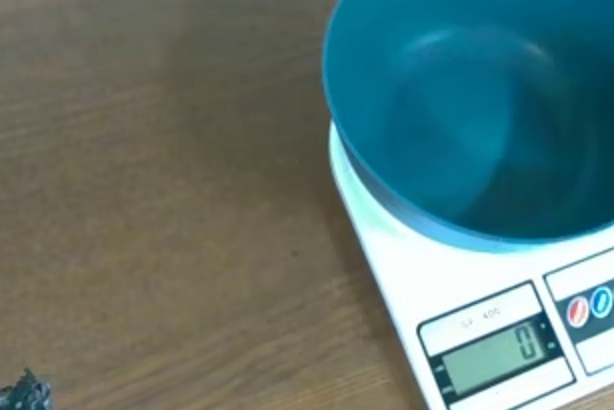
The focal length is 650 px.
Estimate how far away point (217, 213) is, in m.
0.363
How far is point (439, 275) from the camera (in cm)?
33.4
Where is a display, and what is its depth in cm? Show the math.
Position in the image: (507, 351)
Endpoints: (451, 376), (537, 338)
Size in the image = √((537 − 451)² + (376 − 338)²) = 94 px
Actual size ≈ 4.9 cm
Depth = focal length × actual size ÷ size in the image = 650 × 4.9 ÷ 94 = 33.9 cm
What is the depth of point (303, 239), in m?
0.362
